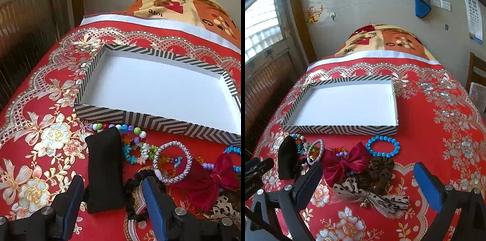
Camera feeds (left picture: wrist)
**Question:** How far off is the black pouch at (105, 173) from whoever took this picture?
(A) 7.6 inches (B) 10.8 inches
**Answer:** A

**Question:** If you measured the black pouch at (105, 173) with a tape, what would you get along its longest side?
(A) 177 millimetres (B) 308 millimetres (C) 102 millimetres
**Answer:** C

